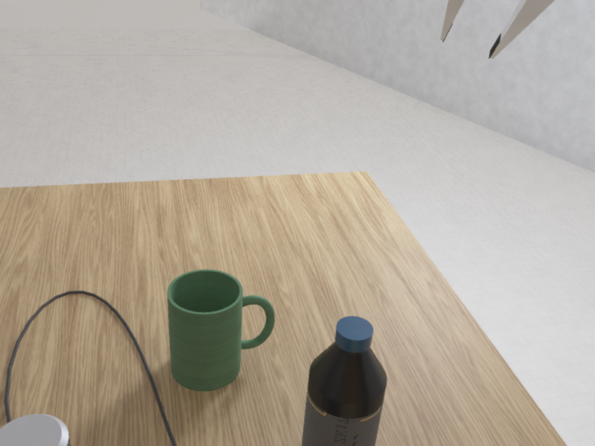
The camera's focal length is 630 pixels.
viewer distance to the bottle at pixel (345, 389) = 20.0 inches
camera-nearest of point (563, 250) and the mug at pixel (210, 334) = The mug at pixel (210, 334)
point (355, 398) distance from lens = 20.0 inches
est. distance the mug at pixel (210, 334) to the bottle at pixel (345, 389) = 6.9 inches
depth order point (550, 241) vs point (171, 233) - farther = Point (550, 241)
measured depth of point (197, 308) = 27.5 inches
